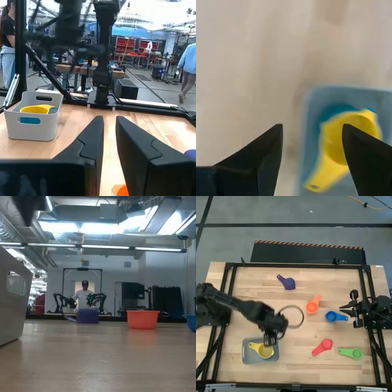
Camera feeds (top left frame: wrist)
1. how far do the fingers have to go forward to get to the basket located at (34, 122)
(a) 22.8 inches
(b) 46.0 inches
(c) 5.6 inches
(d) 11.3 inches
d
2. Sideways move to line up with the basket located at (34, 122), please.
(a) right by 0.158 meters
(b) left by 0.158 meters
b
